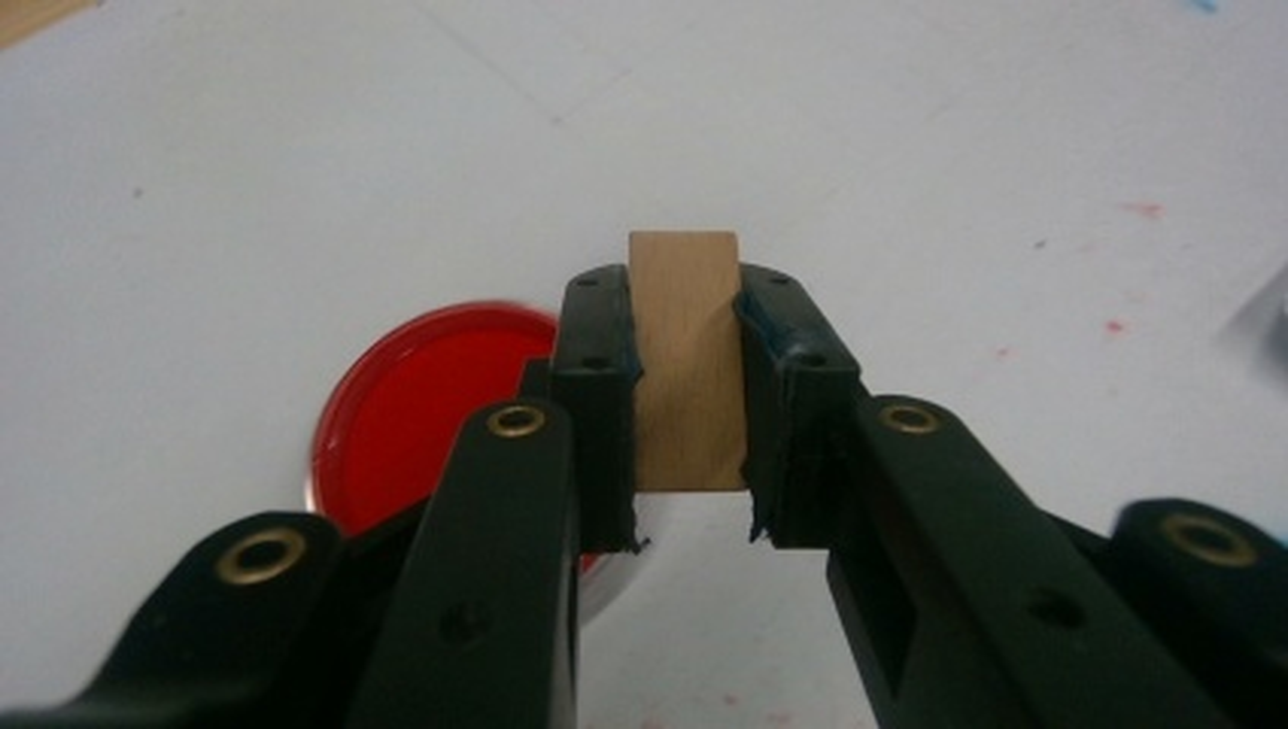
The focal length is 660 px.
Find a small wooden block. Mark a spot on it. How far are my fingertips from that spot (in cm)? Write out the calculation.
Where the fingertips would meet: pixel (673, 336), depth: about 10.8 cm
Small wooden block: pixel (685, 277), depth: about 10.4 cm
Forward = object depth - fingertip depth = 10.4 - 10.8 = -0.4 cm
Right of the fingertips: about 0.2 cm
Down from the fingertips: about -0.9 cm
Total distance = sqrt(forward^2 + right^2 + down^2) = sqrt((-0.4)^2 + 0.2^2 + (-0.9)^2) = 1.0 cm
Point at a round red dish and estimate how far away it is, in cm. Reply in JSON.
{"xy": [445, 362], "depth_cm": 16.4}
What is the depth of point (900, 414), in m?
0.08
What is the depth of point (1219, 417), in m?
0.17
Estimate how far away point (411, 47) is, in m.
0.22
